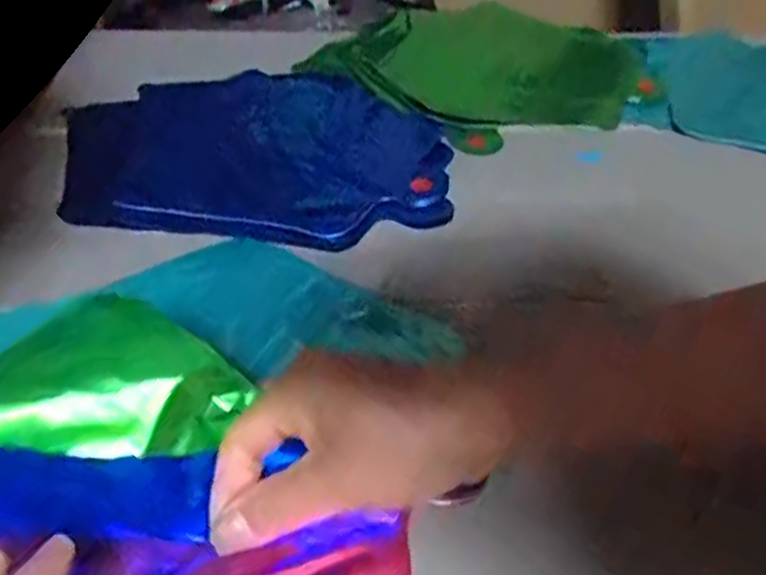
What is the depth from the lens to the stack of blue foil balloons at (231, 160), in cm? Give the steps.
Edge pixels: (66, 137), (448, 175)
True span parallel to the image plane ≈ 29.4 cm
Span in the image = √((448 − 66)² + (175 − 137)²) = 384 px
Focal length ≈ 730 px
Depth = focal length × true span ÷ span in the image = 730 × 29.4 ÷ 384 = 55.9 cm
